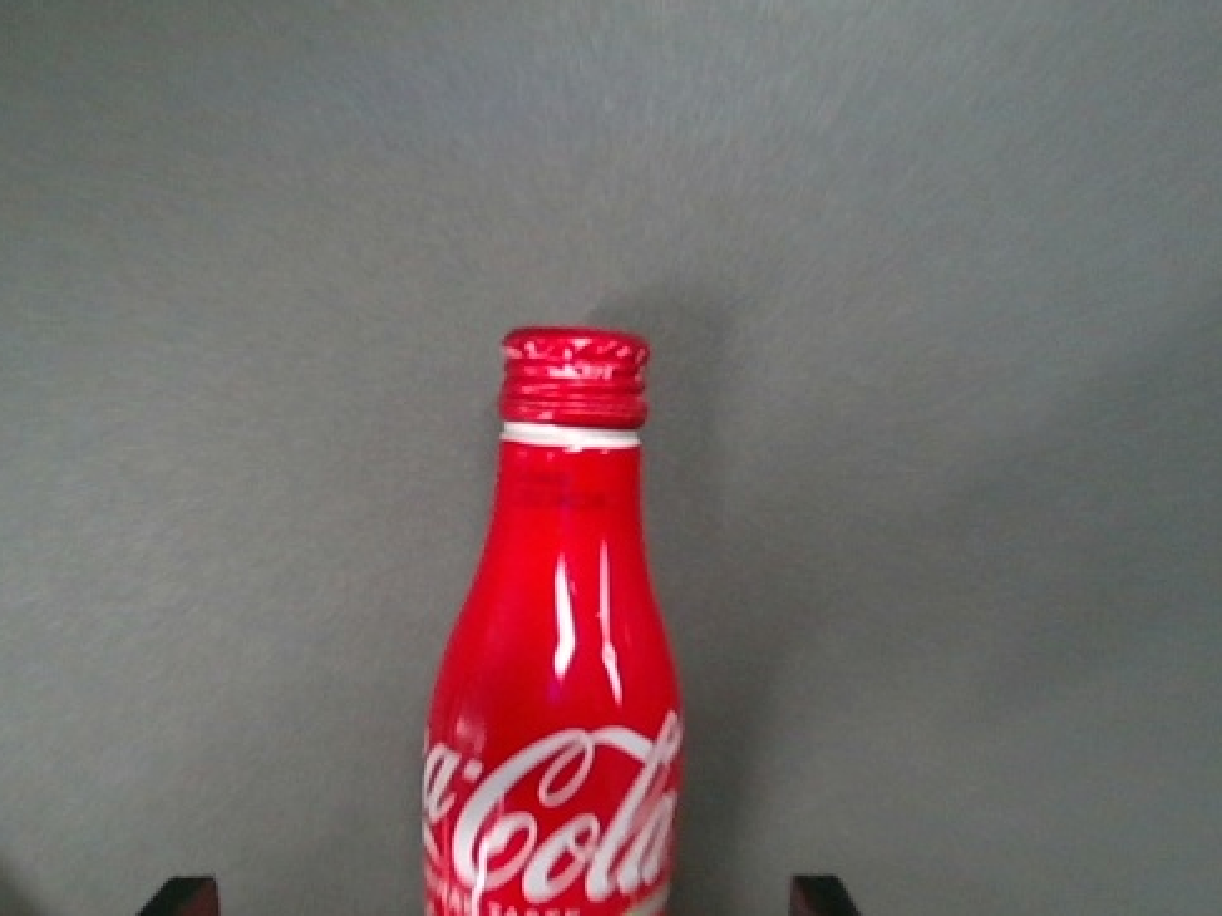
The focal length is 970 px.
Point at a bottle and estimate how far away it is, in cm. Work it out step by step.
Position in the image: (553, 744)
Opposite edges: (425, 745), (679, 749)
Size in pixels = sqrt((679 - 425)^2 + (749 - 745)^2) = 254 px
Real size: about 4.3 cm
Depth = focal length * real size / size in pixels = 970 * 4.3 / 254 = 16.4 cm
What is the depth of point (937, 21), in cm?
18.6
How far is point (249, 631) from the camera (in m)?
0.215
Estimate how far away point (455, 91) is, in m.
0.194
